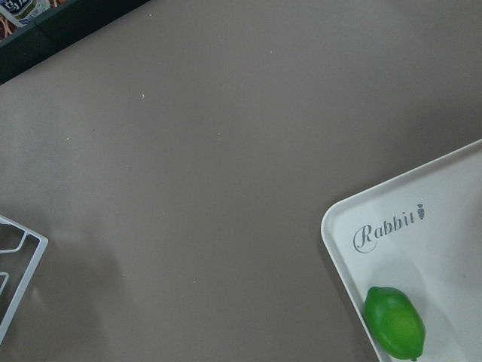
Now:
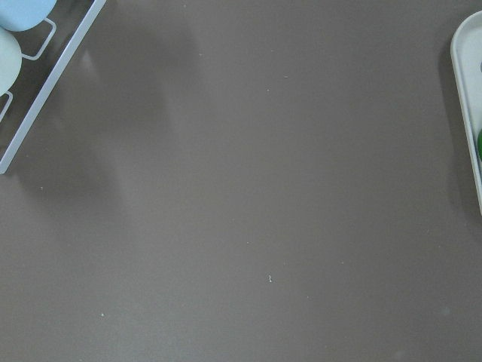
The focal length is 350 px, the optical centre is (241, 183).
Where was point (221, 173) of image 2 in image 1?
out of view
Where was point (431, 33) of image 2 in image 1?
[305, 222]
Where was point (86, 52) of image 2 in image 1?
[35, 288]
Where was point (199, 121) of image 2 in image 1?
[129, 332]
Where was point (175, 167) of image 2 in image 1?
out of view
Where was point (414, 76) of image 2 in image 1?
[300, 261]
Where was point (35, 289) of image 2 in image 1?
out of view
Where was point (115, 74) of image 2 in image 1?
[58, 302]
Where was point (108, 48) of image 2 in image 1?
[51, 282]
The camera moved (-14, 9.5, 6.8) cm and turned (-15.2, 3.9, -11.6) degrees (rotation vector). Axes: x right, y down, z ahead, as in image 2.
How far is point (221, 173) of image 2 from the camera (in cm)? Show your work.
Match in image 1: out of view, so can't triangulate
Estimated depth ≈ 36.4 cm
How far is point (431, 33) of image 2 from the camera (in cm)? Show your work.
Match in image 1: (305, 222)
Lens distortion: small
With the camera's turn undone = (305, 222) rotated by (15.2, -3.9, 11.6) degrees = (281, 139)
Shift in x = 281 - 431 = -150 px
Pixels from centre = 281 - 241 = 40 px
Depth = (focal length * move right - pixels from centre * move ahead) / shift = (350 * (-14) - 40 * 6.8) / (-150) = (-4900 - 272) / (-150) = -5172 / (-150) = 34.5 cm
